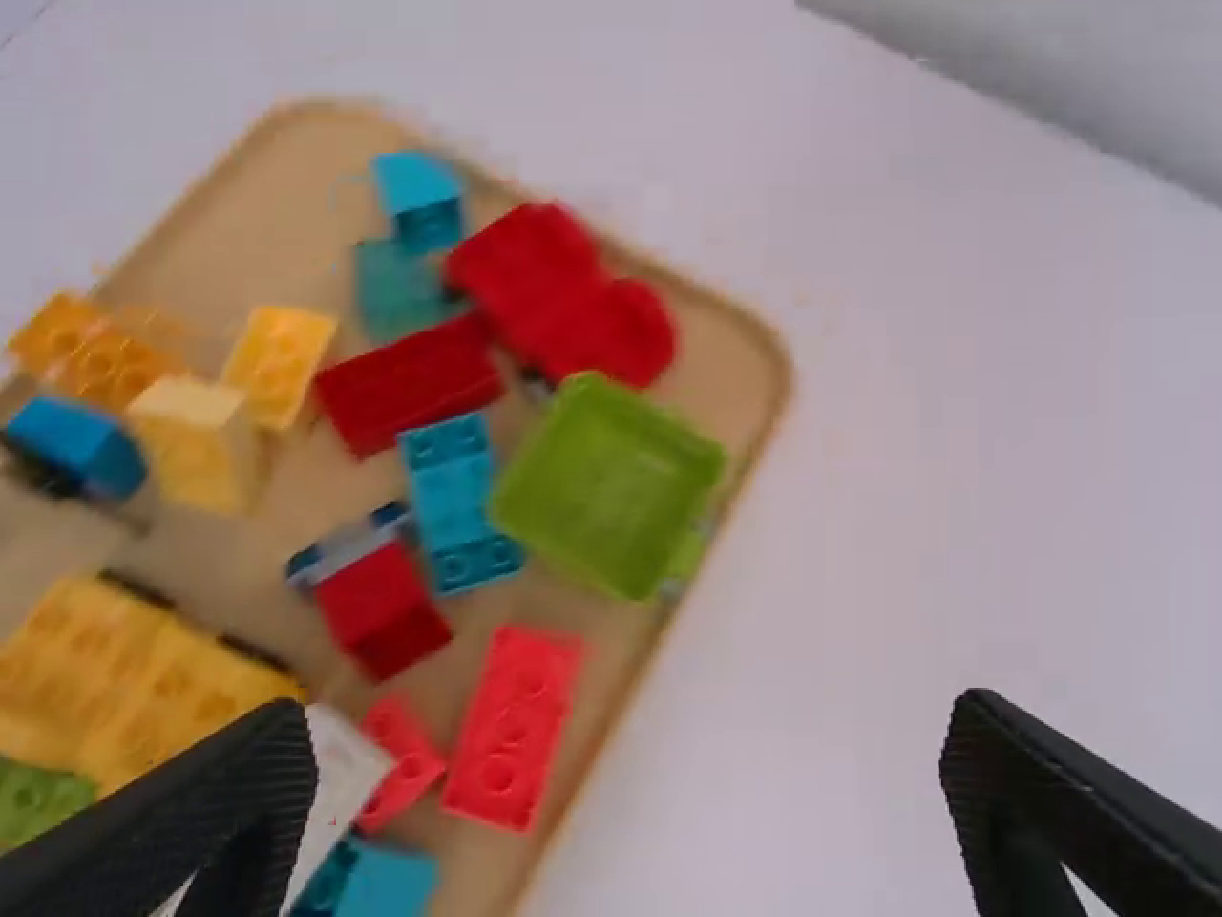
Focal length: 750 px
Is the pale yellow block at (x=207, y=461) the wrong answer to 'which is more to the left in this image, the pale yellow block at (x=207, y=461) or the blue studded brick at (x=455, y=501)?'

no

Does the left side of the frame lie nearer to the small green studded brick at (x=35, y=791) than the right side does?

yes

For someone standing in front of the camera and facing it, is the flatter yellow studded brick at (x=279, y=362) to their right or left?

right

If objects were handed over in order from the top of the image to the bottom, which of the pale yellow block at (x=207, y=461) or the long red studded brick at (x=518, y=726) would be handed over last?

the long red studded brick

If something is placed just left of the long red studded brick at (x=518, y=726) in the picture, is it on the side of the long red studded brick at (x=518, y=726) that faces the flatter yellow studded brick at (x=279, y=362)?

yes

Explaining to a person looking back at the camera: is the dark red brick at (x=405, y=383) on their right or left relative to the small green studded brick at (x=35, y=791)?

left

